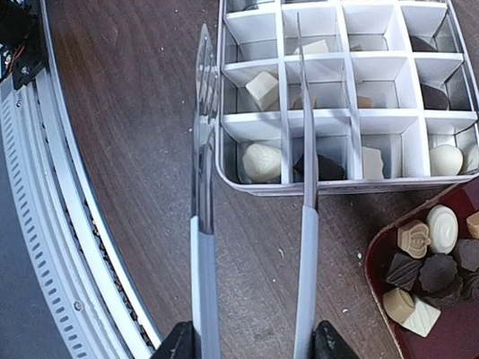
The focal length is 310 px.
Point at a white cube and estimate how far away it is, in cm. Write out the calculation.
Pixel: (263, 87)
Edges: (254, 78), (275, 102)
Size in the image = √((275 - 254)² + (102 - 78)²) = 32 px
Physical size ≈ 2.3 cm
Distance from the camera = focal length × physical size / size in the image = 310 × 2.3 / 32 = 22.3 cm
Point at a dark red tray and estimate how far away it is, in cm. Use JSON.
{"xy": [478, 337], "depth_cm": 17.8}
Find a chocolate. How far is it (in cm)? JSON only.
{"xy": [438, 273], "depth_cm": 18.1}
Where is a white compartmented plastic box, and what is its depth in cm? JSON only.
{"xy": [370, 60], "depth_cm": 19.1}
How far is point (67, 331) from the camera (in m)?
0.261
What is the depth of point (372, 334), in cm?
20.3
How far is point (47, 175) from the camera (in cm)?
29.7
